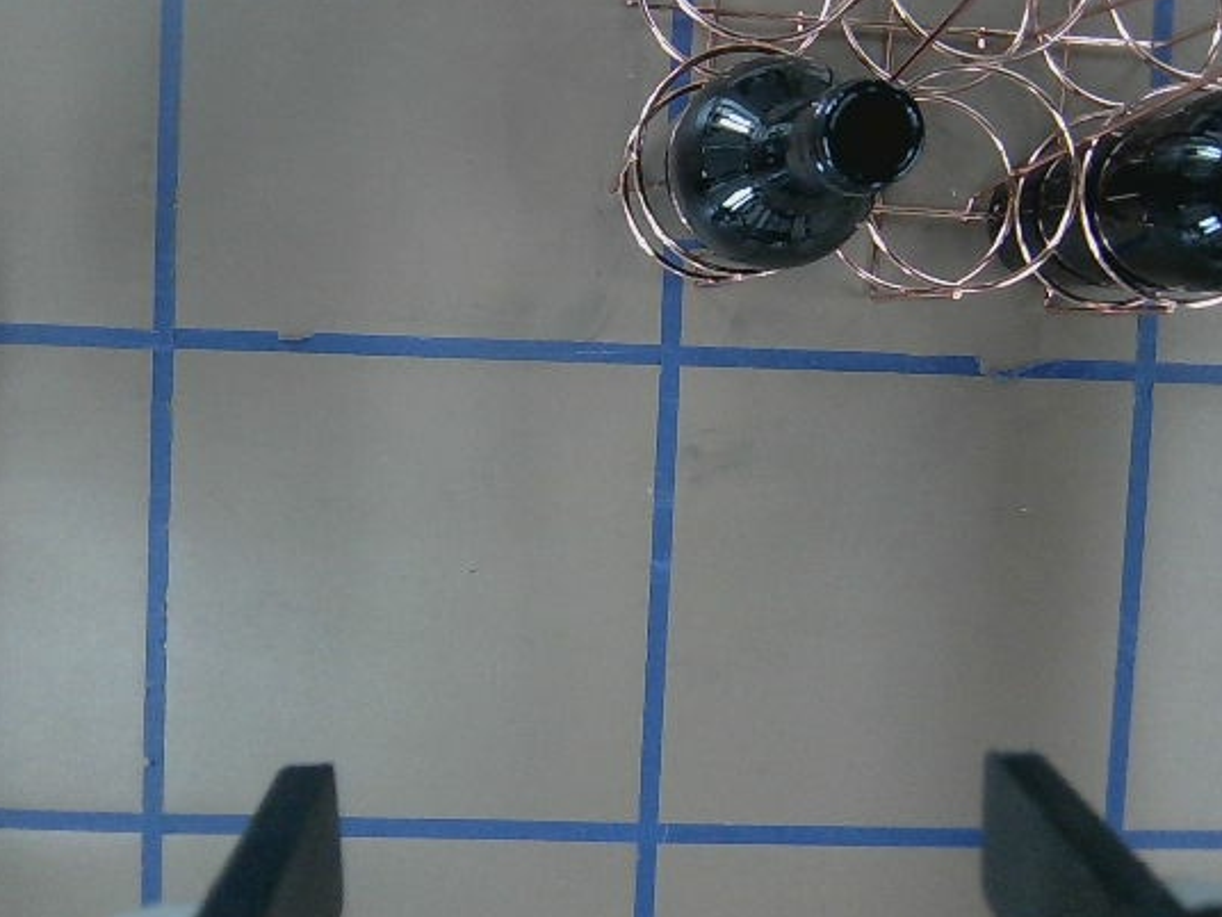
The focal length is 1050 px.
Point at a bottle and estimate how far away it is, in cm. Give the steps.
Position in the image: (769, 176)
Opposite edges: (760, 267), (817, 68)
Size in pixels = √((817 - 760)² + (267 - 68)²) = 207 px
True size ≈ 6.7 cm
Distance = focal length × true size / size in pixels = 1050 × 6.7 / 207 = 34.0 cm
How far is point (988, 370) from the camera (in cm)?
51.9
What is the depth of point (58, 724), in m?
0.514
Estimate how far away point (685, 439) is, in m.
0.516
